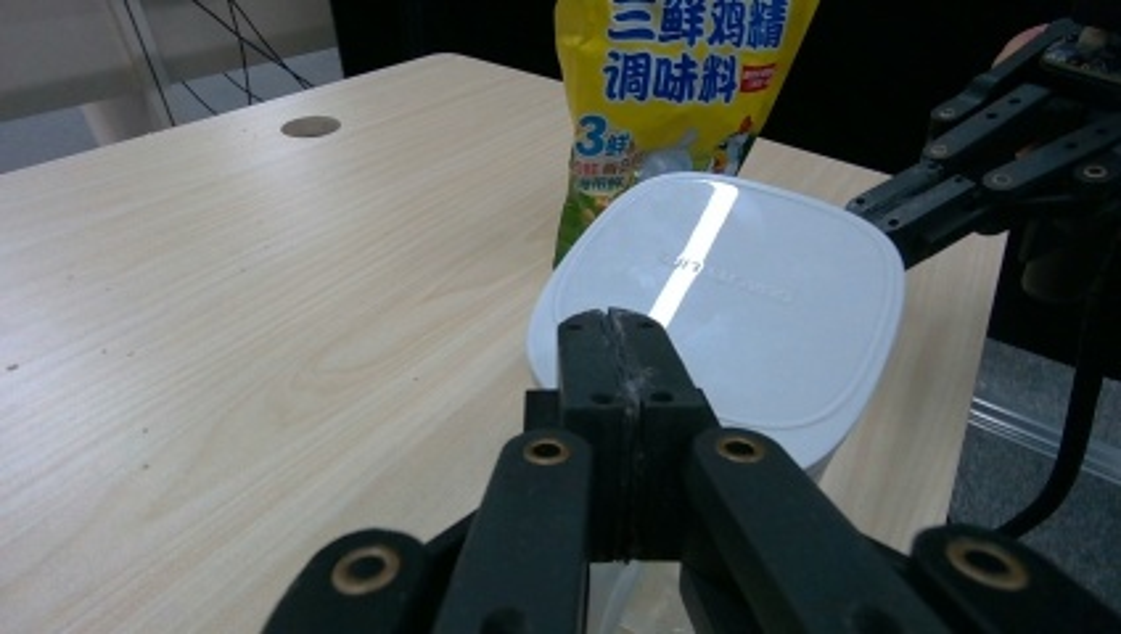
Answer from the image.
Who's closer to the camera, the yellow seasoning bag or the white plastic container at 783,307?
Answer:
The white plastic container
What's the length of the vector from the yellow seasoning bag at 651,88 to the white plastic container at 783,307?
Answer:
Roughly 16.1cm
